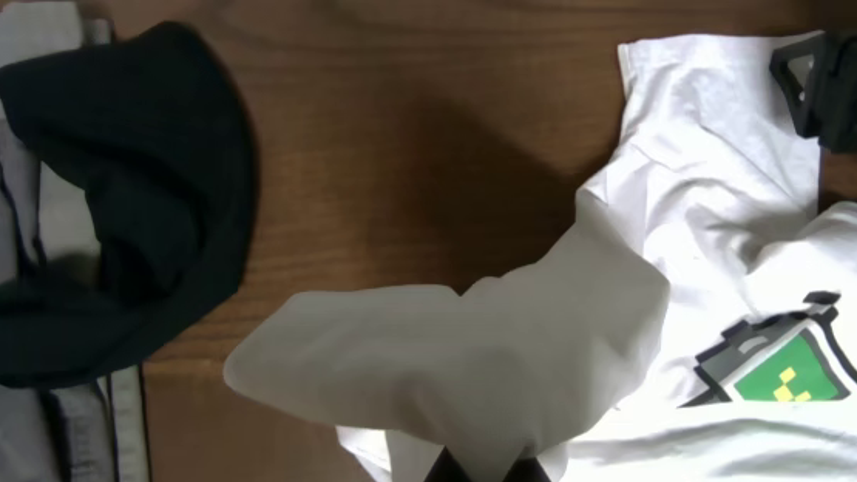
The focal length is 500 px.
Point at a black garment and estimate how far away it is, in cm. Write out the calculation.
Position in the image: (125, 115)
Opposite edges: (121, 368), (126, 42)
Size in the image = sqrt((126 - 121)**2 + (368 - 42)**2) = 326 px
Actual size ~ 21.4 cm
Distance = focal length * actual size / size in the image = 500 * 21.4 / 326 = 32.8 cm
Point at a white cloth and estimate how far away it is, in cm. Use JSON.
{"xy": [706, 184], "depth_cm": 36.5}
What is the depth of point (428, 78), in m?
0.364
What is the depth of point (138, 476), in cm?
31.1
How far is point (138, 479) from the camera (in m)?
0.311
